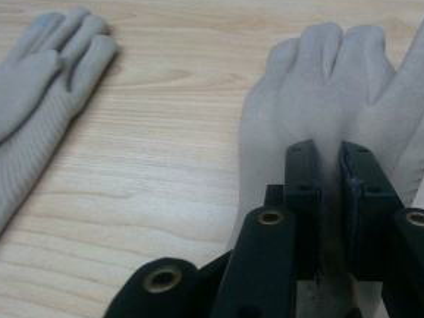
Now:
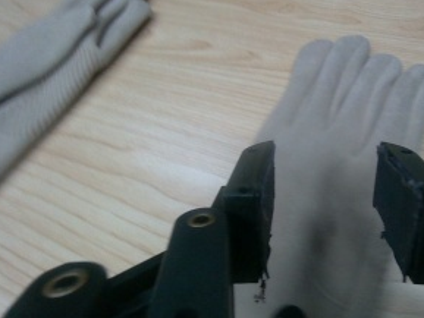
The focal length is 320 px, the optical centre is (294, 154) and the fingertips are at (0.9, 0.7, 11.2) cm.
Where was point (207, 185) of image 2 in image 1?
[224, 218]
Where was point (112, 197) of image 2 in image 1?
[123, 250]
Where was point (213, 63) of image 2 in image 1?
[197, 91]
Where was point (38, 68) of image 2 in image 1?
[5, 125]
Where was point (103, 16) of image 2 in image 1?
[68, 58]
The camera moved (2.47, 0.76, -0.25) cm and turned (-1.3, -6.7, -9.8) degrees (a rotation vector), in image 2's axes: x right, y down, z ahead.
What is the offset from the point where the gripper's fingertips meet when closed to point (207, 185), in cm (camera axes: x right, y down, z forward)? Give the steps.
In image 1: (224, 218)
Lens distortion: small
Corrected for the turn = (224, 218) rotated by (1.3, 6.7, 9.8) degrees = (253, 200)
Parallax in x = 253 - 207 = 46 px
Pixels from centre = 253 - 294 = -41 px
Depth = (focal length * move right - pixels from centre * move ahead) / parallax = (320 * 2.47 - (-41) * (-0.25)) / 46 = (790.4 - 10.25) / 46 = 780.15 / 46 = 17.0 cm
Right of the camera = (x - centre x) * depth / focal length = (207 - 294) * 17.0 / 320 = -4.6 cm
Down from the camera = (y - centre y) * depth / focal length = (185 - 154) * 17.0 / 320 = 1.6 cm
Offset = (right, down, depth) - fingertips = (-4.6, 1.6, 17.0) - (0.9, 0.7, 11.2) = (-5.5, 0.9, 5.8) cm
Between the fingers? no
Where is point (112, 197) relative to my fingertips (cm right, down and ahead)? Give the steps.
In image 1: (123, 250)
Lens distortion: small
Corrected for the turn = (123, 250) rotated by (1.3, 6.7, 9.8) degrees = (157, 212)
Parallax in x = 157 - 112 = 45 px
Pixels from centre = 157 - 294 = -137 px
Depth = (focal length * move right - pixels from centre * move ahead) / parallax = (320 * 2.47 - (-137) * (-0.25)) / 45 = (790.4 - 34.25) / 45 = 756.15 / 45 = 16.8 cm
Right of the camera = (x - centre x) * depth / focal length = (112 - 294) * 16.8 / 320 = -9.6 cm
Down from the camera = (y - centre y) * depth / focal length = (197 - 154) * 16.8 / 320 = 2.3 cm
Offset = (right, down, depth) - fingertips = (-9.6, 2.3, 16.8) - (0.9, 0.7, 11.2) = (-10.5, 1.6, 5.6) cm
Between the fingers? no
